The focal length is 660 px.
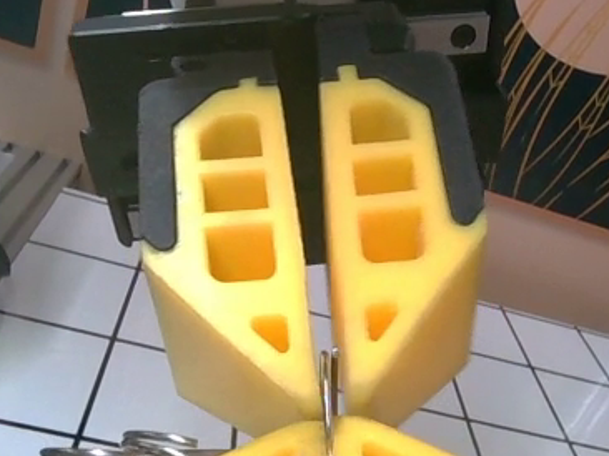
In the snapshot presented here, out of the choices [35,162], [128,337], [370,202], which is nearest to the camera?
[370,202]

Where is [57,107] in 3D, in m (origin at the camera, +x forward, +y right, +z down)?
(0.695, -0.261, -0.128)

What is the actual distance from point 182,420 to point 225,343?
1.259 feet

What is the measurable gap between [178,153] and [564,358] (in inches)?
26.63

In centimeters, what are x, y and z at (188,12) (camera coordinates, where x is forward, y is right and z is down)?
(14.0, -2.5, -4.6)

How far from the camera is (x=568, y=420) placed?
0.61 meters

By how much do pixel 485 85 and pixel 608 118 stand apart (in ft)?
2.10

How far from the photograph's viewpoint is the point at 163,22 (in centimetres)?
13.6

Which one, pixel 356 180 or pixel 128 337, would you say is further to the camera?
pixel 128 337

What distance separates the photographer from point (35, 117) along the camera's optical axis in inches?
27.58

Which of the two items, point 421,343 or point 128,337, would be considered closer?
point 421,343

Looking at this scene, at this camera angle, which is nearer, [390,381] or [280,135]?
[390,381]

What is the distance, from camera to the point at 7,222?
0.59m

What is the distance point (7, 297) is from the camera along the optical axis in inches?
19.93

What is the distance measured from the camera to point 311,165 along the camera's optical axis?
15.6cm

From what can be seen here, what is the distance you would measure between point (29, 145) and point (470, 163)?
2.260 feet

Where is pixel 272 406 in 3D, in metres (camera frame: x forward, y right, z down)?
(0.098, -0.005, 0.026)

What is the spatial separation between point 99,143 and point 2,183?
55.1cm

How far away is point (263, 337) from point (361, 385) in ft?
0.06

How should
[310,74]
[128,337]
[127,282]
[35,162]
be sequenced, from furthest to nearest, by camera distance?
1. [35,162]
2. [127,282]
3. [128,337]
4. [310,74]

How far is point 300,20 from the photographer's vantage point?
0.446 ft

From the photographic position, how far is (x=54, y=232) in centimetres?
60.0

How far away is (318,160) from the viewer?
0.16 m
